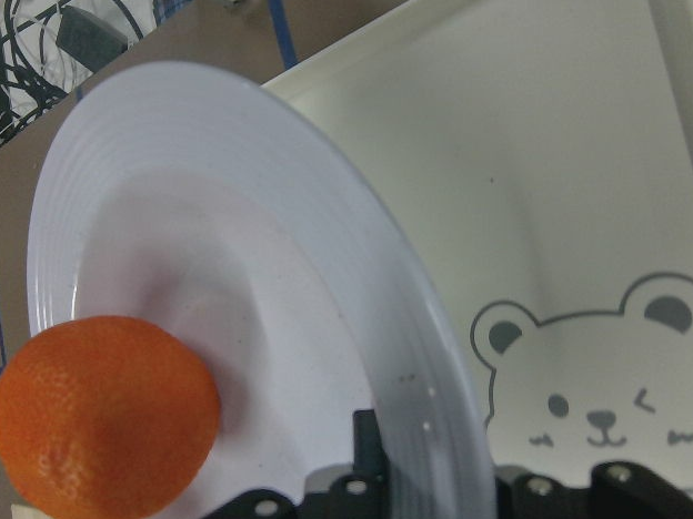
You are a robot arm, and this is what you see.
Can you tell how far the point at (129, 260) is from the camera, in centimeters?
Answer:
About 19.1cm.
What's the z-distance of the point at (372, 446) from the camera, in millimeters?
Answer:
That's 118mm.
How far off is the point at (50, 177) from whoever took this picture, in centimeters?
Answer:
Somewhere near 18.5cm.
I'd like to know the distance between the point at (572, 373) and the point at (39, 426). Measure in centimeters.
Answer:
Straight line: 20.6cm.
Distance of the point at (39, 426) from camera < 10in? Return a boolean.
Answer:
True
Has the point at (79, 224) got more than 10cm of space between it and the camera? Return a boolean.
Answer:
True
